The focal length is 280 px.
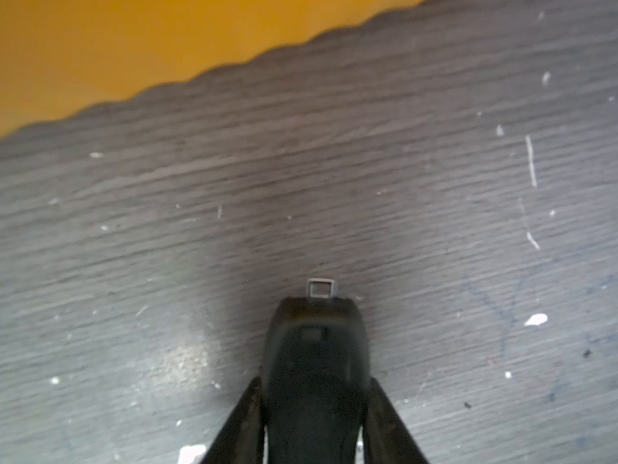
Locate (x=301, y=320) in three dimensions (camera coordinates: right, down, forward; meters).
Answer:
(-0.002, 0.023, 0.078)

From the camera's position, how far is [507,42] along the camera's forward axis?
3.18 inches

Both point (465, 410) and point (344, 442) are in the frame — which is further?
point (465, 410)

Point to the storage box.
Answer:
[69,48]

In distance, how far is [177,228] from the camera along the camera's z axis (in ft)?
0.280

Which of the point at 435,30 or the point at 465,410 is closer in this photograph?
the point at 435,30

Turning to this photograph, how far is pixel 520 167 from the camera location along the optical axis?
3.46 inches

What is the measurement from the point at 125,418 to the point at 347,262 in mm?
89

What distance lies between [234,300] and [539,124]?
11.3 cm

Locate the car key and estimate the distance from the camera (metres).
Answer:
(315, 367), 0.075 metres

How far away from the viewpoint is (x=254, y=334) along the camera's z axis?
0.093 meters

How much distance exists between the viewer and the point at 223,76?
7.8cm

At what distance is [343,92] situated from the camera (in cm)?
8.1

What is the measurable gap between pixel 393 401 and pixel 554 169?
3.71 inches

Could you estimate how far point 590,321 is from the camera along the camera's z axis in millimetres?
100

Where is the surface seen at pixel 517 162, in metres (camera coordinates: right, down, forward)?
(0.069, -0.021, 0.088)

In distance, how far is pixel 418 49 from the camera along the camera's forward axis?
0.262 ft

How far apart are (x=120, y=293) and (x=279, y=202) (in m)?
0.056
